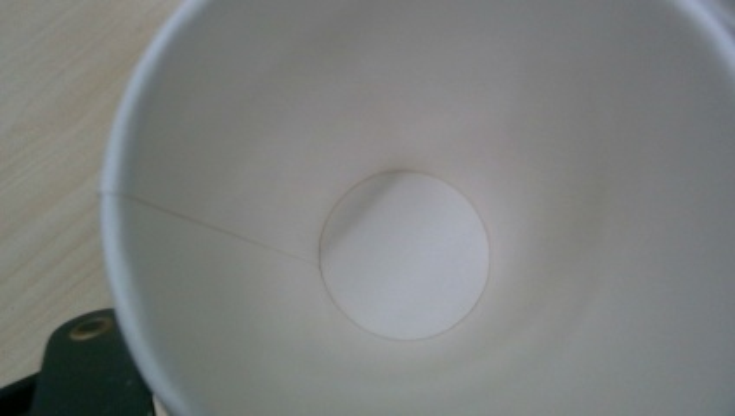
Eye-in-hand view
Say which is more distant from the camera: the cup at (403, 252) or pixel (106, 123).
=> Pixel (106, 123), by depth.
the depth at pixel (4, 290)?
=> About 14.2 centimeters from the camera.
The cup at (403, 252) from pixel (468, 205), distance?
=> That's roughly 2.8 centimeters.
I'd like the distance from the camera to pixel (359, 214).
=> Roughly 13.1 centimeters from the viewpoint.
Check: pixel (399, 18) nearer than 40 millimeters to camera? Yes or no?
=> No.
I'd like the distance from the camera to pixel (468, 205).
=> Estimated at 12.9 centimeters.
